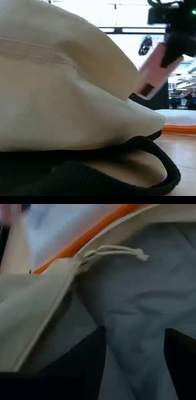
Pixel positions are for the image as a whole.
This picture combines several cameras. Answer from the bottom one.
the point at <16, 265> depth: 46.5 cm.
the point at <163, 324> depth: 21.3 cm.
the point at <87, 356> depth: 6.9 cm.
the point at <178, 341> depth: 8.1 cm.
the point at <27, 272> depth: 42.9 cm.
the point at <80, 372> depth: 5.8 cm.
